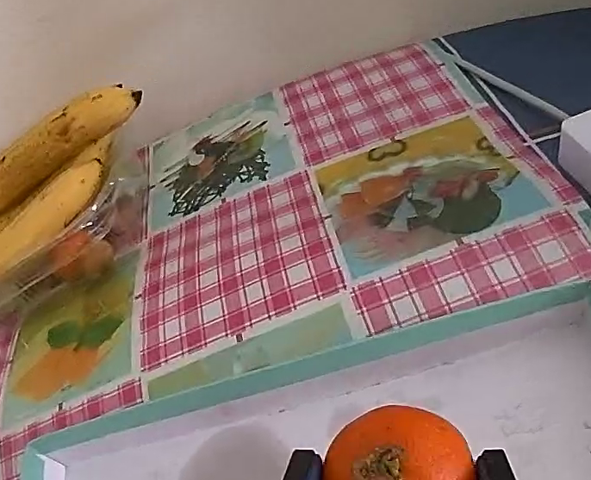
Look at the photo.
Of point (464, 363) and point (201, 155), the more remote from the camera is point (201, 155).
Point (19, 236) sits 32.4 cm from the camera.
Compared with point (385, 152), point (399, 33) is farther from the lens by 9.1 cm.
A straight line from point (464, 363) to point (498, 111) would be 20.2 cm long.
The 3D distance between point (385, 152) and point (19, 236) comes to 25.1 cm.
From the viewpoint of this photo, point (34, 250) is 31.7 cm away.
